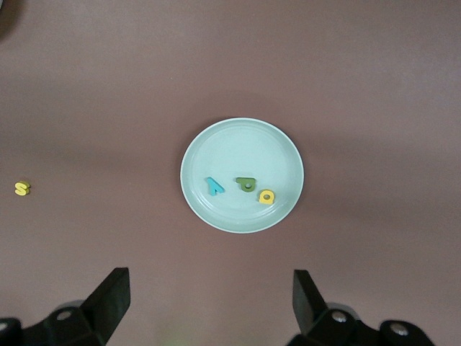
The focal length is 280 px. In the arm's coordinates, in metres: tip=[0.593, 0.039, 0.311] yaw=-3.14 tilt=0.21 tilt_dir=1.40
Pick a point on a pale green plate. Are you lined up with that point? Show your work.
Pale green plate: at (238, 147)
Spot straight below the gripper: (230, 151)
Error right in the picture ≈ 0.012 m
Error up in the picture ≈ 0.007 m
Picture right, in the arm's axes = (cos(yaw), sin(yaw)) = (cos(-3.14), sin(-3.14)) = (-1.000, -0.002)
Picture up, in the arm's axes = (-sin(yaw), cos(yaw)) = (0.002, -1.000)
Move = error right · picture right + error up · picture up = 0.012 · (-1.000, -0.002) + 0.007 · (0.002, -1.000) = (-0.012, -0.007) m
Target = tip + move = (0.593, 0.039) + (-0.012, -0.007) = (0.581, 0.032) m
Distance to move = √((-0.012)² + (-0.007)²) = 0.014 m
Lined up (within 0.02 m)? 0.014 < 0.02, so yes
